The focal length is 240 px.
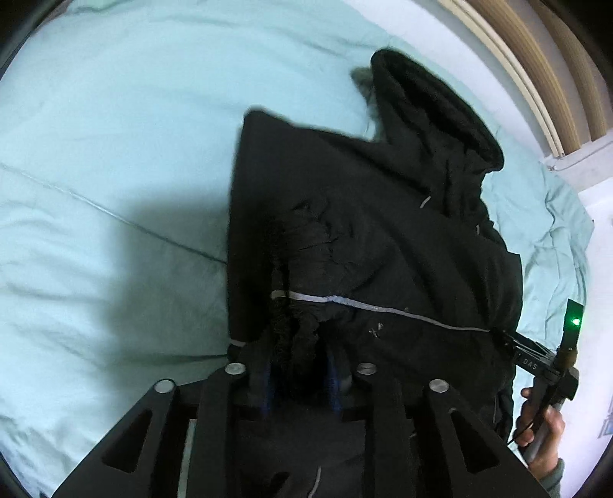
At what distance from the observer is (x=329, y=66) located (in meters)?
0.250

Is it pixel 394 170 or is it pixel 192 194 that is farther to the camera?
pixel 394 170

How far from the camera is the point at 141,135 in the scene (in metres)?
0.129

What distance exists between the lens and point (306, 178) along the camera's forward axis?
0.519 feet

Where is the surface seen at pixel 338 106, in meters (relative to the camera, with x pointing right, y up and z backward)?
(0.042, 0.181, -0.236)

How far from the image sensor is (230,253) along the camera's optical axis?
133 millimetres

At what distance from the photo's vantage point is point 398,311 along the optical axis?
16.9cm

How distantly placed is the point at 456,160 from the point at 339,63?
232 mm

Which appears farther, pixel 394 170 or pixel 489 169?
pixel 489 169

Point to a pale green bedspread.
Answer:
[115, 134]

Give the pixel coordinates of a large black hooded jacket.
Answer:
(402,230)

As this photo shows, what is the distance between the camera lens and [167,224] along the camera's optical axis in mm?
132

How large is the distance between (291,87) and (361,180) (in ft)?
0.464

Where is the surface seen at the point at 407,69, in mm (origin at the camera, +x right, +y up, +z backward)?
(140, 255, -216)

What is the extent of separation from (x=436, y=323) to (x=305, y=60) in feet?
1.137

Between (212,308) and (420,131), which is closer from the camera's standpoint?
(212,308)

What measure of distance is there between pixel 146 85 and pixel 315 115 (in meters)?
0.177

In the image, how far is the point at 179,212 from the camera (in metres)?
0.136

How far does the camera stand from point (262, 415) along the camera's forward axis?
0.062 meters
